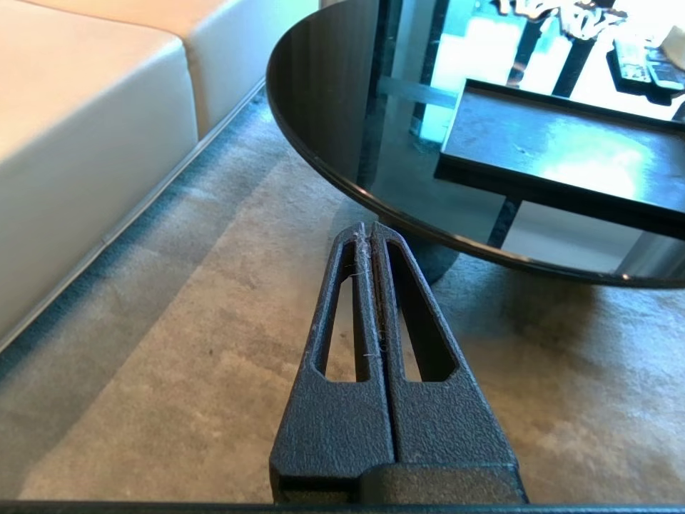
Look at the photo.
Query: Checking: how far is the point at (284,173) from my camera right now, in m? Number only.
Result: 1.335
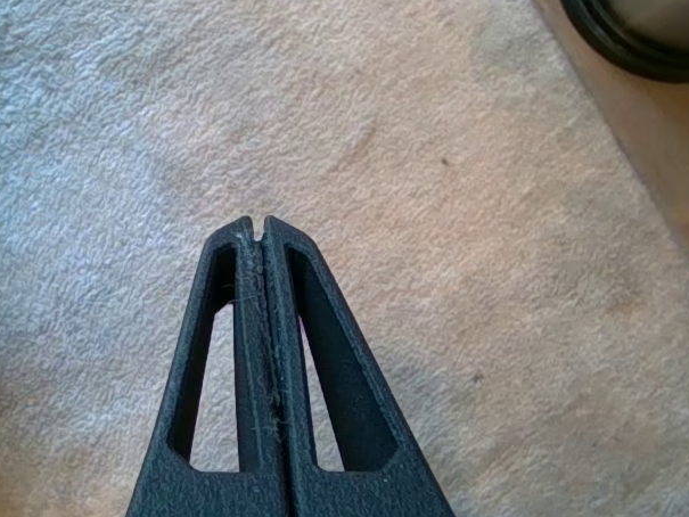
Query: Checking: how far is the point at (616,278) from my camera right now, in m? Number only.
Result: 0.714
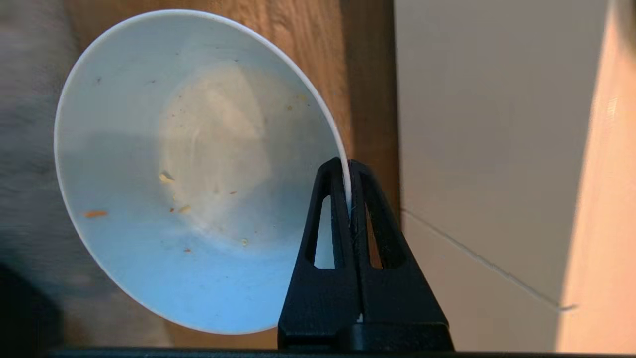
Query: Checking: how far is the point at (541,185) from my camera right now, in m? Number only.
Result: 0.316
